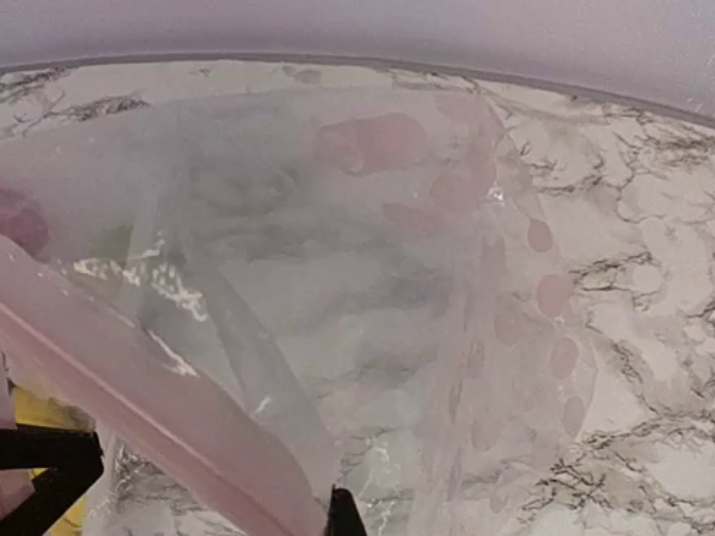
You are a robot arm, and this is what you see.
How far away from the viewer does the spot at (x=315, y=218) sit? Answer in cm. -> 40.9 cm
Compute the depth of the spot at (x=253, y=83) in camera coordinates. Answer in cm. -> 46.8 cm
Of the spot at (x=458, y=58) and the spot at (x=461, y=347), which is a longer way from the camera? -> the spot at (x=458, y=58)
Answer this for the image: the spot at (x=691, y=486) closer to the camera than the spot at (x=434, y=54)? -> yes
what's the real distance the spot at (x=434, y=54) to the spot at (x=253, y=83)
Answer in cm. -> 18.9 cm
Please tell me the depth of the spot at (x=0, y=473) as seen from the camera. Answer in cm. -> 11.4 cm
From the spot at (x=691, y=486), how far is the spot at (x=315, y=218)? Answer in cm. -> 39.3 cm
